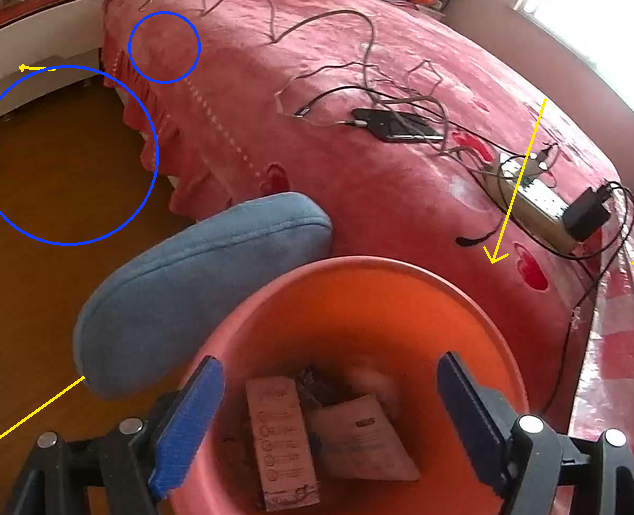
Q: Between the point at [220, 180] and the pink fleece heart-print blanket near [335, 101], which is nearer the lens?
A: pink fleece heart-print blanket near [335, 101]
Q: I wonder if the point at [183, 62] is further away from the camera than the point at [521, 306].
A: Yep
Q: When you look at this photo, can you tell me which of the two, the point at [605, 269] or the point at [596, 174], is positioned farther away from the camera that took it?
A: point at [596, 174]
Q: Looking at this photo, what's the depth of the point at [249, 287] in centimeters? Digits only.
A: 23.9
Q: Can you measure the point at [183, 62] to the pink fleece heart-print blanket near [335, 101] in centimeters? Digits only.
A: 30.6
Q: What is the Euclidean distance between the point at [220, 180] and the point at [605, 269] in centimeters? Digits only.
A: 51.5
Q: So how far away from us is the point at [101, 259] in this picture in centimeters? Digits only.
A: 64.4
